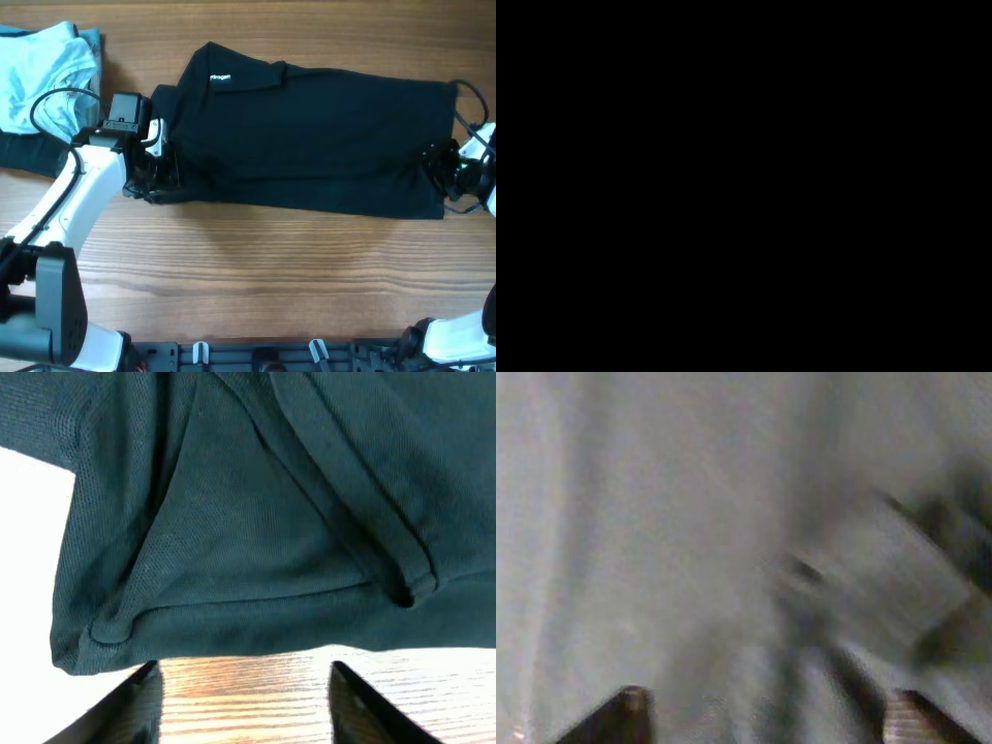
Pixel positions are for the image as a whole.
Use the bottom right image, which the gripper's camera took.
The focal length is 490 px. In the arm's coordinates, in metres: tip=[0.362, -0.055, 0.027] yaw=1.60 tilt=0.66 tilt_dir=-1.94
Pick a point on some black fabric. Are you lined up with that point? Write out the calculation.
Black fabric: pixel (744, 486)
Where the gripper would land if it went straight down: (855, 647)
Error right in the image ≈ -0.036 m
Error up in the image ≈ 0.038 m
Image right, in the arm's axes = (cos(yaw), sin(yaw)) = (cos(1.60), sin(1.60)) = (-0.029, 1.000)
Image up, in the arm's axes = (-sin(yaw), cos(yaw)) = (-1.000, -0.029)
Move = error right × image right + error up × image up = -0.036 × (-0.029, 1.000) + 0.038 × (-1.000, -0.029) = (-0.037, -0.037) m
New position = tip + move = (0.362, -0.055) + (-0.037, -0.037) = (0.325, -0.092) m
Distance to move = √((-0.037)² + (-0.037)²) = 0.052 m
Lined up (within 0.02 m)? 0.052 ≥ 0.02, so no
